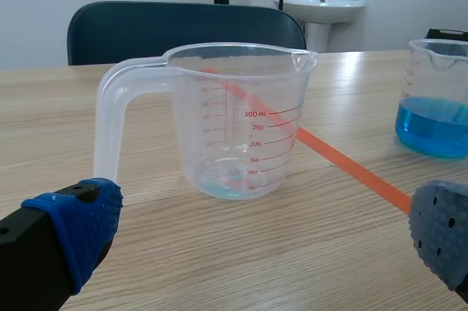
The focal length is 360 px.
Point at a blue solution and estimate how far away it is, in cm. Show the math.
Location: (442, 128)
Edge pixels: (436, 155), (449, 101)
Apparent size = sqrt((449 - 436)**2 + (155 - 101)**2) = 56 px
True size ~ 4.8 cm
Distance from the camera = focal length * true size / apparent size = 360 * 4.8 / 56 = 30.9 cm
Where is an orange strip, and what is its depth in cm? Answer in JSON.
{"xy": [367, 178], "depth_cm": 28.2}
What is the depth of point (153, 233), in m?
0.21
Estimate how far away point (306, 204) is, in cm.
24.6
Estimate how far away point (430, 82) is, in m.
0.29
